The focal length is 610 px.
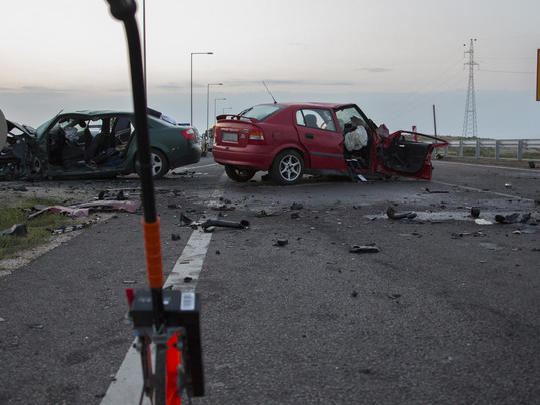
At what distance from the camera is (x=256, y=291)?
14.1 ft

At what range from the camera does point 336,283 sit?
180 inches

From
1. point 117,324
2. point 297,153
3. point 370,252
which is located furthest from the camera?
point 297,153

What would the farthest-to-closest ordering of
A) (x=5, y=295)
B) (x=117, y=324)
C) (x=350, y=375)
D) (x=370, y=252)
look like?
(x=370, y=252) > (x=5, y=295) > (x=117, y=324) > (x=350, y=375)

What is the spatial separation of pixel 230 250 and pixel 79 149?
10.2 meters

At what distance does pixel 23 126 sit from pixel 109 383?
12.7 meters

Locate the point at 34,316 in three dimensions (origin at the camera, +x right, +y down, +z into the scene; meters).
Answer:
(-1.45, 0.70, 3.77)

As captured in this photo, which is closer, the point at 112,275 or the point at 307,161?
the point at 112,275

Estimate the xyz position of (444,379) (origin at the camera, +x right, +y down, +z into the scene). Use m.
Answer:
(0.79, 0.80, 2.77)

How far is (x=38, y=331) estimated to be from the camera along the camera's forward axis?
11.4 ft

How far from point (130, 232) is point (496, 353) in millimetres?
4950

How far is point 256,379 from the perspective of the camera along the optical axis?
2.75 m

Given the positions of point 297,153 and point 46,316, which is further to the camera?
point 297,153

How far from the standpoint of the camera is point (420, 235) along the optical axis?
6910 mm

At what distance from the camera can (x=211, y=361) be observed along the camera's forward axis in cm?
295

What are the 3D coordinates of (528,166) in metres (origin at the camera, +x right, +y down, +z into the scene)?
(9.27, -1.28, 21.98)

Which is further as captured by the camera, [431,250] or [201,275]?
[431,250]

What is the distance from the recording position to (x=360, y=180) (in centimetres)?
1413

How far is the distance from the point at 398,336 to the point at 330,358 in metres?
0.52

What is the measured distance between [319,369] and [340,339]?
0.45 metres

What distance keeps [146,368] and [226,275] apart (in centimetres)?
296

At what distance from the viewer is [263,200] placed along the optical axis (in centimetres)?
1044

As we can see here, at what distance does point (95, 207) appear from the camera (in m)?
9.34
